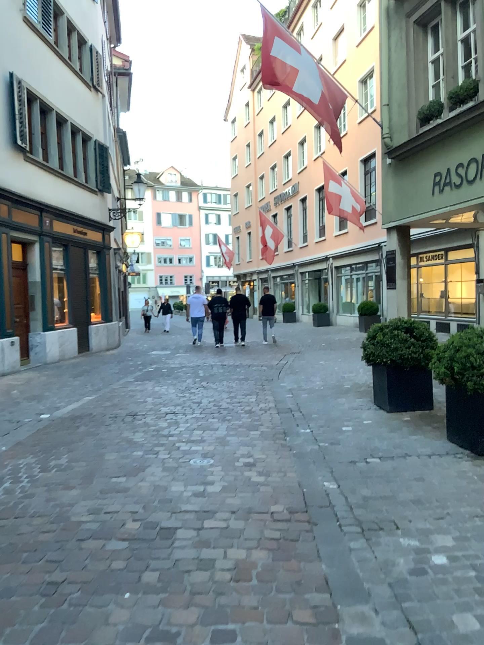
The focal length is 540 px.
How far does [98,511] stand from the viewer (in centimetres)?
321

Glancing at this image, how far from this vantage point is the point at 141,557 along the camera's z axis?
8.63 feet

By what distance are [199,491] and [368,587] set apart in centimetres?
141

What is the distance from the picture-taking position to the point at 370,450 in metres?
4.41

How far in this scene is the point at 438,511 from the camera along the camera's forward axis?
3.17 m

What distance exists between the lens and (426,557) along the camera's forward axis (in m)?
2.64

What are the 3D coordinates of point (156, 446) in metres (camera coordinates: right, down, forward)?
(-0.72, 1.11, 4.57)

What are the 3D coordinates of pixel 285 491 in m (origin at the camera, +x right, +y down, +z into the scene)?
(0.29, 1.17, 3.56)

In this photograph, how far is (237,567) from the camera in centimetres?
255

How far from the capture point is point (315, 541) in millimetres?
2840

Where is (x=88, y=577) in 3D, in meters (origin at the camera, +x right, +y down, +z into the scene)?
(-0.69, 1.19, 2.44)

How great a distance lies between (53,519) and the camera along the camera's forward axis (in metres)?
3.13

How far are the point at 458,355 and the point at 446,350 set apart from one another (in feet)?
1.02

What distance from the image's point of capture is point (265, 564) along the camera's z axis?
102 inches
